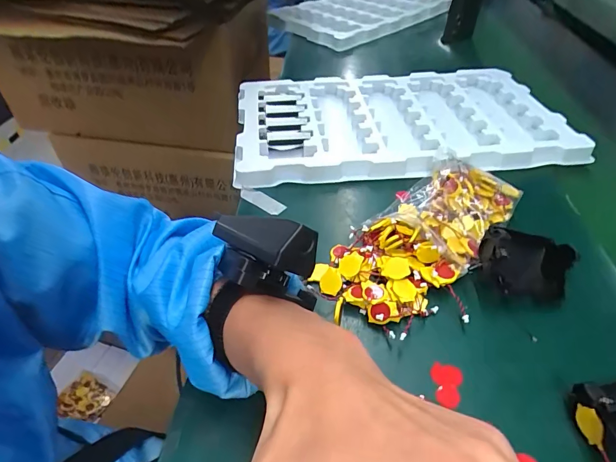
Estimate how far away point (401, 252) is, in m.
0.35
